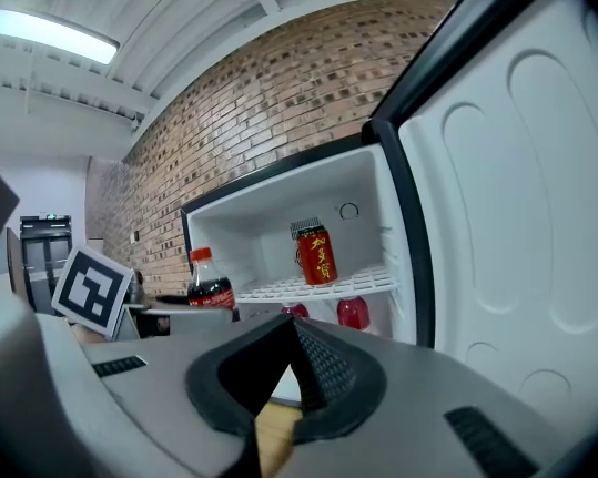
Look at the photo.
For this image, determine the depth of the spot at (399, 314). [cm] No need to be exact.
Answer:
23 cm
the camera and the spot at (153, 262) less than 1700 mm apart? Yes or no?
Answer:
yes
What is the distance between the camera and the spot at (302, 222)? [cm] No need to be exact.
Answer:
44 cm
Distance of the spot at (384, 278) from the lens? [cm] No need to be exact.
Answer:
26 cm
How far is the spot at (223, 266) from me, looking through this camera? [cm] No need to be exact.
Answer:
38 cm
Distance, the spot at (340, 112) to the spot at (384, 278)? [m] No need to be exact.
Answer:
0.64 m
